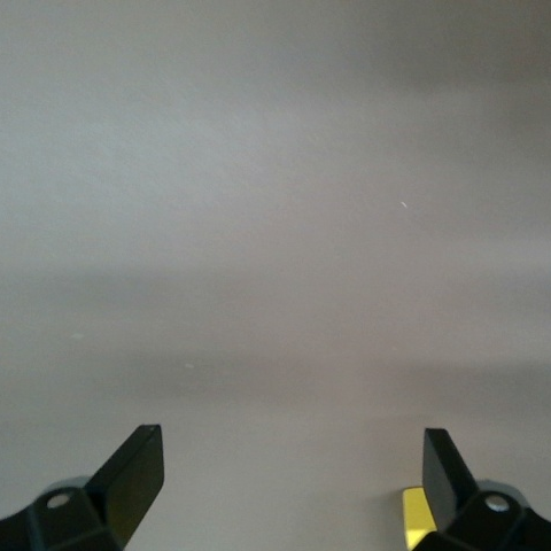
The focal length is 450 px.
the yellow block at (417, 513) forward separation from the gripper tips along the tool axis (centimeters)	14.4
the yellow block at (417, 513) left/right of gripper	right
gripper line to the yellow block at (417, 513), vertical (wrist cam) (centimeters)	down by 13.1
